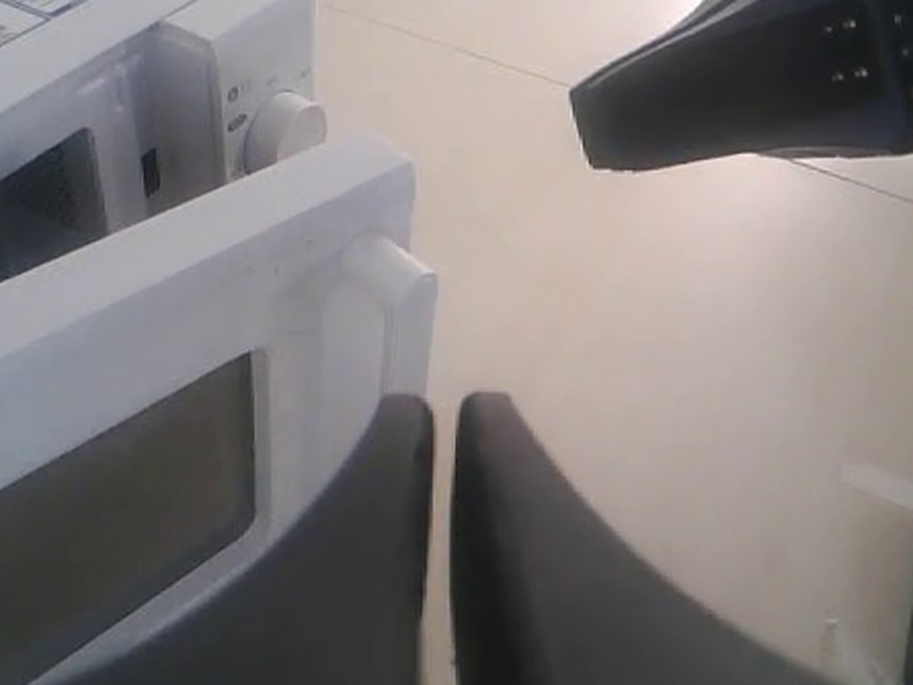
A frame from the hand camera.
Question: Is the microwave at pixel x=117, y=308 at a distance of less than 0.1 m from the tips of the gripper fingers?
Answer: No.

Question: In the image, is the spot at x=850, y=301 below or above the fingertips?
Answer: Above.

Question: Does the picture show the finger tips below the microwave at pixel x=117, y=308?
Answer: Yes.

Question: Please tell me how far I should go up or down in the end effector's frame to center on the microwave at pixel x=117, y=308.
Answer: Down 0.054 m.

